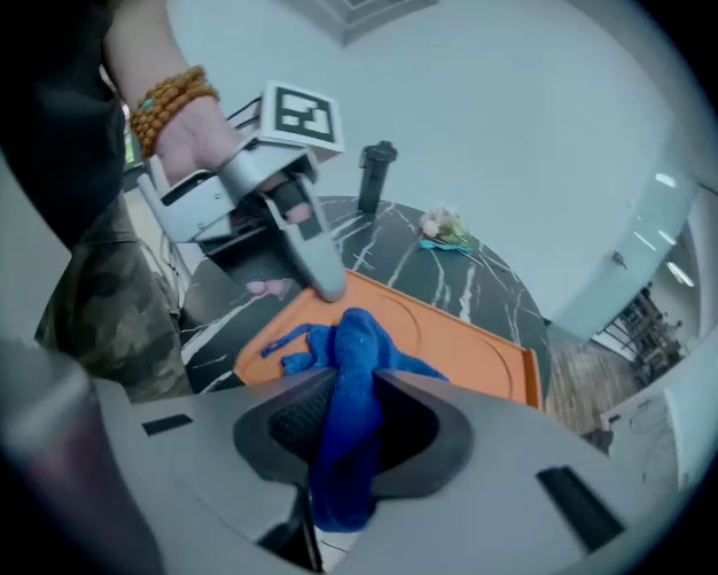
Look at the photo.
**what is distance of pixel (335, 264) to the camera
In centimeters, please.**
14.2 cm

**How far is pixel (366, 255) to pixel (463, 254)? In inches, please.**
11.6 in

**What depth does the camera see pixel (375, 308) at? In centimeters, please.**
16.0 cm

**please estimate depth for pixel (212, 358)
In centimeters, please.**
16.0 cm

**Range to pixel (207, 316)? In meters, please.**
0.195 m

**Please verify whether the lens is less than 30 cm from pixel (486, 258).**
No

